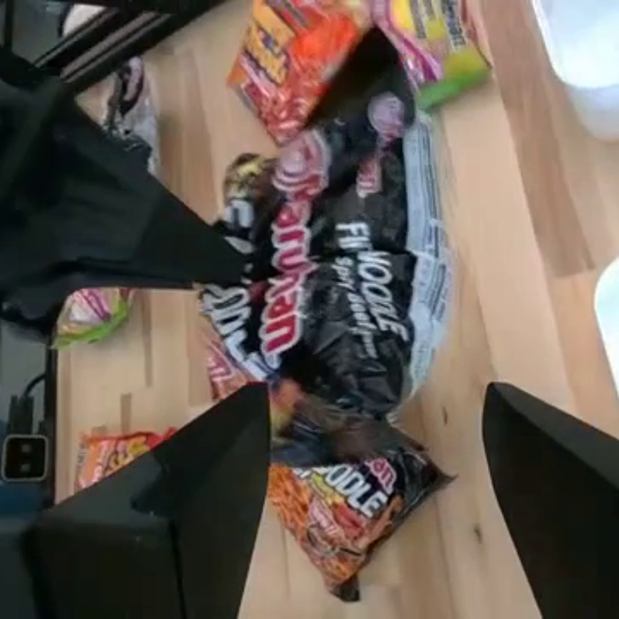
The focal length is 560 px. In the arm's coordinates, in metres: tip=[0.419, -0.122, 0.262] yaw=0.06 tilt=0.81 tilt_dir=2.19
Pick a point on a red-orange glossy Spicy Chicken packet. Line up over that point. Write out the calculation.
Red-orange glossy Spicy Chicken packet: pixel (305, 33)
Where the gripper would land: (570, 459)
Offset right in the picture: about -0.141 m
Offset up in the picture: about 0.315 m
Picture right, in the arm's axes = (cos(yaw), sin(yaw)) = (cos(0.06), sin(0.06)) = (0.998, 0.060)
Picture up, in the arm's axes = (-sin(yaw), cos(yaw)) = (-0.060, 0.998)
Move = offset right * picture right + offset up * picture up = -0.141 * (0.998, 0.060) + 0.315 * (-0.060, 0.998) = (-0.160, 0.306) m
Goal = tip + move = (0.419, -0.122) + (-0.160, 0.306) = (0.259, 0.184) m
Length of the move = sqrt((-0.160)^2 + 0.306^2) = 0.345 m
Already lined up (within 0.02 m)? 0.345 >= 0.02, so no
